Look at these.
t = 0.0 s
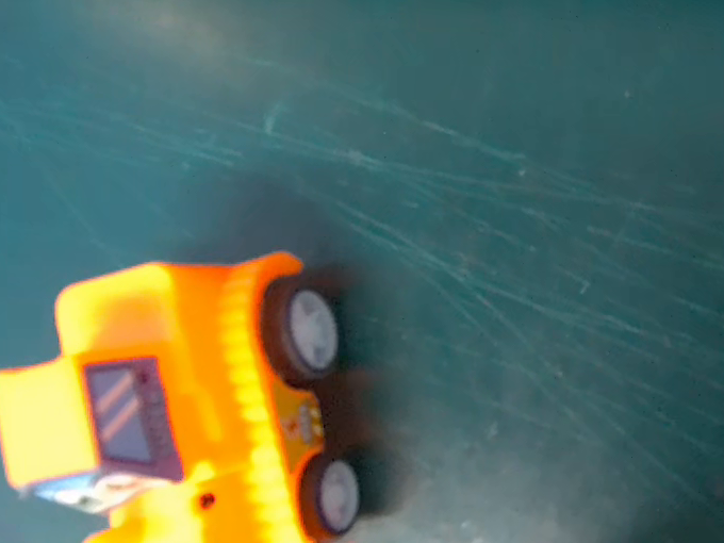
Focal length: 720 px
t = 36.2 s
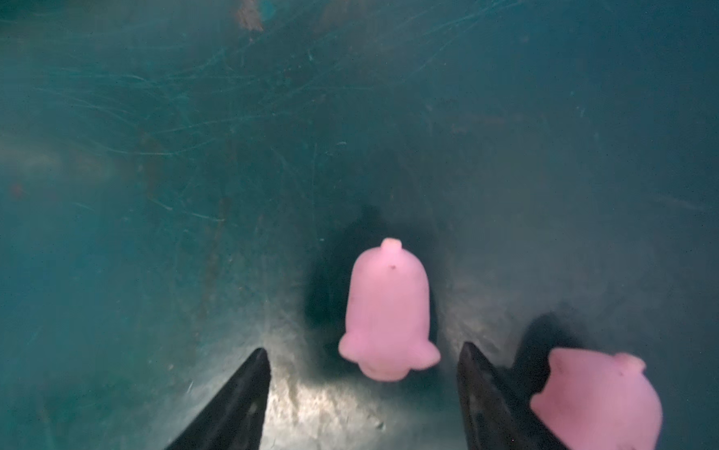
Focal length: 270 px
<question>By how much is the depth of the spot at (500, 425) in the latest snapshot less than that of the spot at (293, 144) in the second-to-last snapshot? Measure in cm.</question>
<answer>5.5 cm</answer>
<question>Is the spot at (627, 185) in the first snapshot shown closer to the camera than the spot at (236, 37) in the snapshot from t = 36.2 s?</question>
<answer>Yes</answer>
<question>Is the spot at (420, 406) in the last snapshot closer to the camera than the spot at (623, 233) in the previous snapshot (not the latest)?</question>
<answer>No</answer>
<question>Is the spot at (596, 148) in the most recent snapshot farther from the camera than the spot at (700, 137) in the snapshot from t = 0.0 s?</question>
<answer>Yes</answer>
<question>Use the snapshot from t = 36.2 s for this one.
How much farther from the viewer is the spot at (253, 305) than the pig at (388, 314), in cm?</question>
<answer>2.7 cm</answer>
